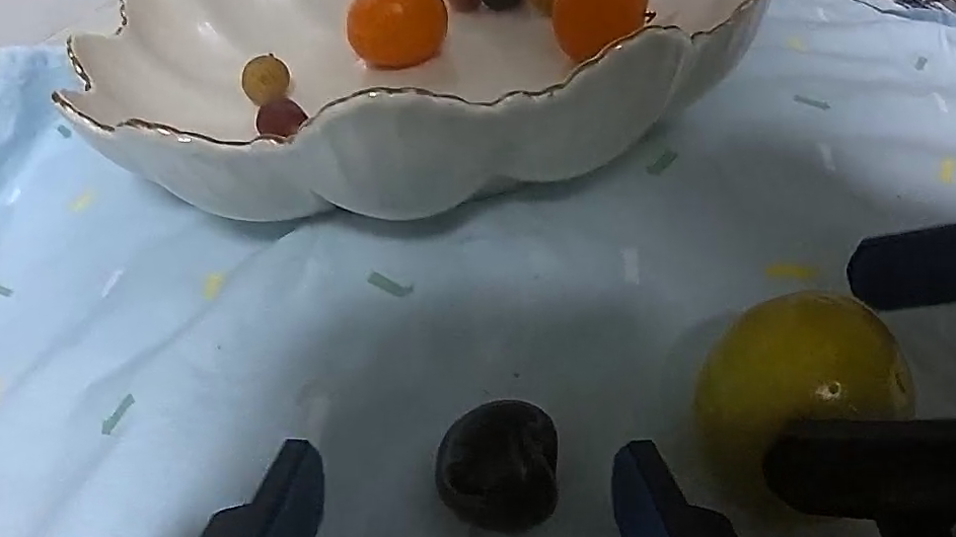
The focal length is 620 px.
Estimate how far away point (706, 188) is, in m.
0.194
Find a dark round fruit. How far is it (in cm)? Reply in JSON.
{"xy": [499, 452], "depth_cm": 12.2}
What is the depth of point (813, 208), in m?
0.182
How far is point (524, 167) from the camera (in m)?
0.165
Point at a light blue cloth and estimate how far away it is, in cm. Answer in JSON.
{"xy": [127, 356], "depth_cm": 17.3}
